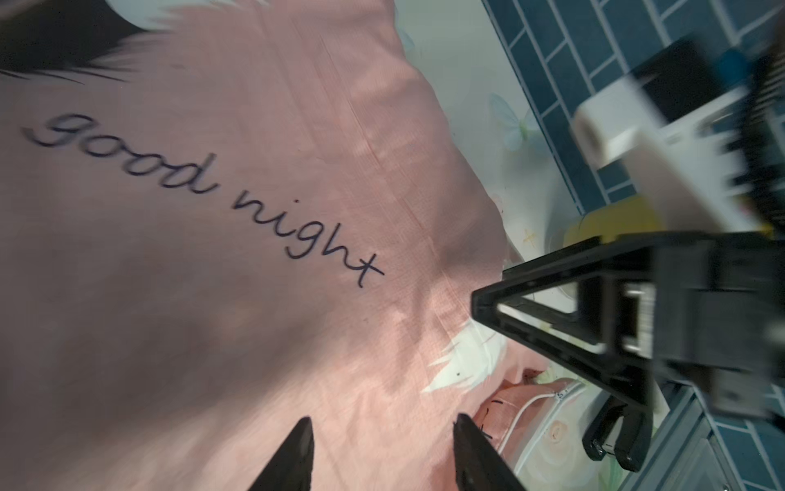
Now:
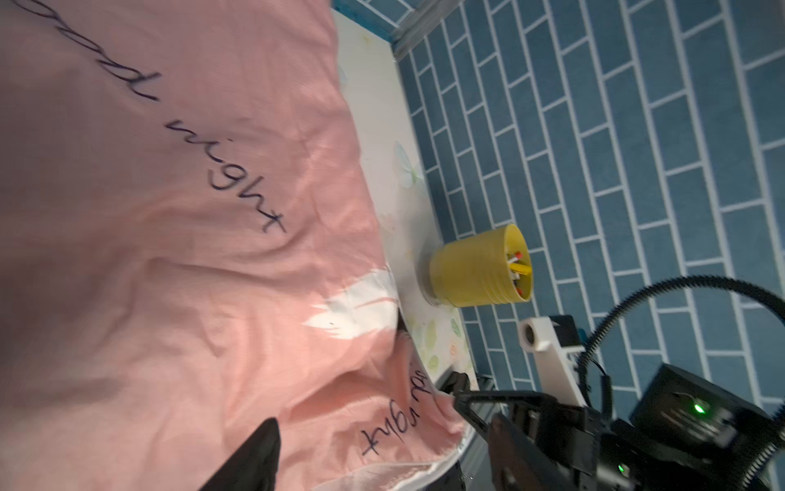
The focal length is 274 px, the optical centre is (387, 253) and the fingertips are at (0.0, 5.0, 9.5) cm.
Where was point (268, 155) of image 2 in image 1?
[341, 192]
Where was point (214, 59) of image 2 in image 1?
[263, 100]
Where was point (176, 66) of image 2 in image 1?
[229, 132]
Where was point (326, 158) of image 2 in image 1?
[408, 155]
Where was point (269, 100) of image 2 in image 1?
[328, 118]
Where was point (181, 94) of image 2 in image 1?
[240, 161]
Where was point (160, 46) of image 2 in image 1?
[209, 119]
